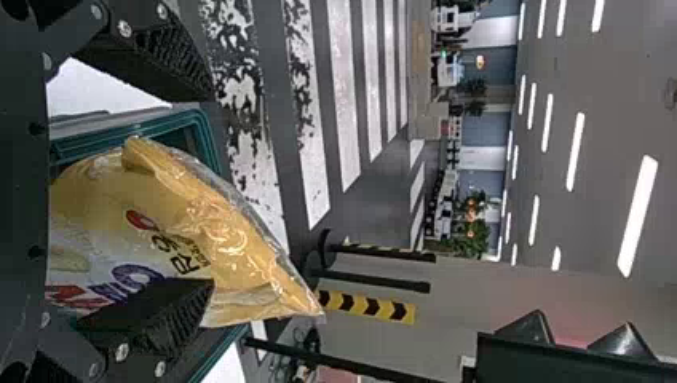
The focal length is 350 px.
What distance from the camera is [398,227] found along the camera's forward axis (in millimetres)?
5810

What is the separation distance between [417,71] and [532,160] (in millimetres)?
4357

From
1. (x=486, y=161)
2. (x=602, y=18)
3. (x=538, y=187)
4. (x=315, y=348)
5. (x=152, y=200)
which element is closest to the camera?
(x=152, y=200)

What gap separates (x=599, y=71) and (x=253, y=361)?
5.43 meters

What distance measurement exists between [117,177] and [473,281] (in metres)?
2.83

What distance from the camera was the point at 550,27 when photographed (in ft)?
25.03

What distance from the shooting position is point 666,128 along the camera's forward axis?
2979 millimetres

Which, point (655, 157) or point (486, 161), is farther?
point (486, 161)

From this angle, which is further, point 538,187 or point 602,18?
point 538,187

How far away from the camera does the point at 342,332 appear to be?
2.65 m

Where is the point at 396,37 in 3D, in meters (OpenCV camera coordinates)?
(0.833, -2.192, 4.948)

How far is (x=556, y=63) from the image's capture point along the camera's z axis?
6.94m

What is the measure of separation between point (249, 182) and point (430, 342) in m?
1.66

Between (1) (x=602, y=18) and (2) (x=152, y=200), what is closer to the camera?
(2) (x=152, y=200)

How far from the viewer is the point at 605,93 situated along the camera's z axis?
4.32m

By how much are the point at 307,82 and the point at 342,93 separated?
28.00 inches

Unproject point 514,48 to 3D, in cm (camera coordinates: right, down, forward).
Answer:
(624.1, -501.9, 1217.1)

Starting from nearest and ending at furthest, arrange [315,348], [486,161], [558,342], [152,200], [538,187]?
[152,200]
[558,342]
[315,348]
[538,187]
[486,161]

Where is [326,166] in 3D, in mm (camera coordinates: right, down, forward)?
(-99, -190, 2830)

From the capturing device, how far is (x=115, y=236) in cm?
17.0

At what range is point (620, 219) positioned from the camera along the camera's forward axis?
147.68 inches

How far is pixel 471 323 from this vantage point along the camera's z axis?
2.24 metres

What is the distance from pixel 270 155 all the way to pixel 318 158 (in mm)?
682
